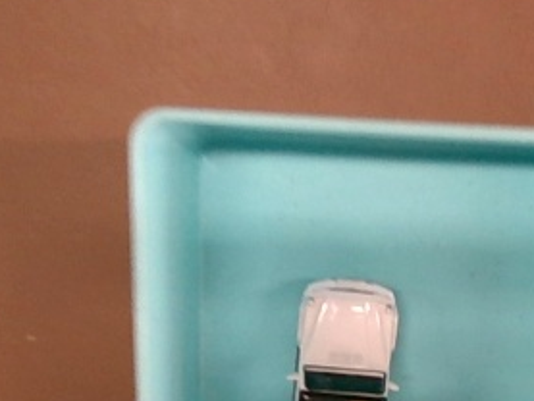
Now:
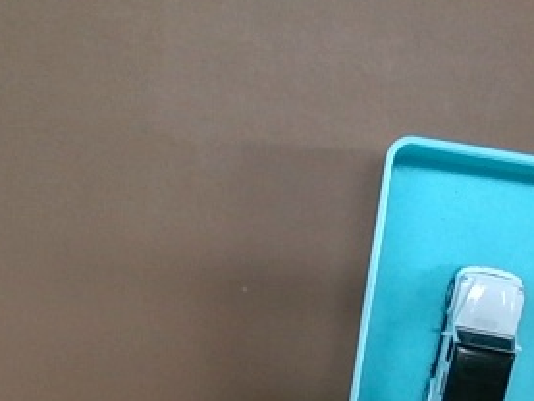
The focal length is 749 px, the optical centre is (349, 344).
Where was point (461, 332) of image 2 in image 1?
[311, 374]
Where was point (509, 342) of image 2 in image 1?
[380, 380]
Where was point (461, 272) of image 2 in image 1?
[308, 290]
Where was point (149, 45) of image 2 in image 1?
out of view
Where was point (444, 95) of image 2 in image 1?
[258, 48]
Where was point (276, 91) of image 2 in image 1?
[26, 66]
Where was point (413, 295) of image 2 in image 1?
[256, 325]
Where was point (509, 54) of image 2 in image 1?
out of view
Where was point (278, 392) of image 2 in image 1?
out of view
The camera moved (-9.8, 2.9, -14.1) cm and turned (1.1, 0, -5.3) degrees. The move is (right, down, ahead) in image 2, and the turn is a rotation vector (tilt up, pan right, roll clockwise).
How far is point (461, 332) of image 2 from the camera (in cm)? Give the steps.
Match in image 1: (311, 374)
Lens distortion: small
Corrected for the turn = (311, 374) rotated by (-1.1, 0, 5.3) degrees = (308, 385)
Parallax in x = 308 - 461 = -153 px
Pixels from centre = 308 - 349 = -41 px
Depth = (focal length * move right - pixels from centre * move ahead) / parallax = (749 * (-9.8) - (-41) * (-14.1)) / (-153) = (-7340.2 - 578.1) / (-153) = -7918.3 / (-153) = 51.8 cm
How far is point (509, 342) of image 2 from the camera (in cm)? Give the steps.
Match in image 1: (380, 380)
Lens distortion: small
Corrected for the turn = (380, 380) rotated by (-1.1, 0, 5.3) degrees = (376, 397)
Parallax in x = 376 - 509 = -133 px
Pixels from centre = 376 - 349 = 27 px
Depth = (focal length * move right - pixels from centre * move ahead) / parallax = (749 * (-9.8) - 27 * (-14.1)) / (-133) = (-7340.2 - (-380.7)) / (-133) = -6959.5 / (-133) = 52.3 cm
